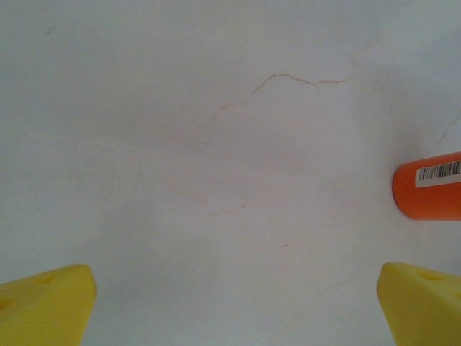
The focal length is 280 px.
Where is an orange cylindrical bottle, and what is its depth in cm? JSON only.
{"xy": [426, 185], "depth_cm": 21.2}
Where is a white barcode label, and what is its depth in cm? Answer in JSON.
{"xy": [447, 173], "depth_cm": 19.9}
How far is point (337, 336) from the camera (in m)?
0.205
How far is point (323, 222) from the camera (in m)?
0.215
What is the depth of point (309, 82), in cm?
23.0
